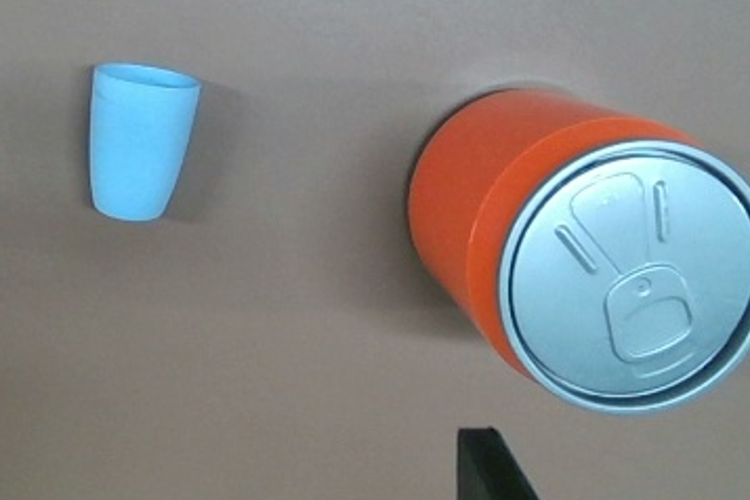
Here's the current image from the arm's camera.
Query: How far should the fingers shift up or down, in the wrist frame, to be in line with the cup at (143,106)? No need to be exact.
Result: Up 4 cm
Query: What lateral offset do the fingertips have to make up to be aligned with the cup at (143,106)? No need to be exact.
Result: Left 8 cm
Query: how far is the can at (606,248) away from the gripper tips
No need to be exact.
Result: 37 cm
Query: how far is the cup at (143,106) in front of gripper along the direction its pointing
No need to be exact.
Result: 42 cm
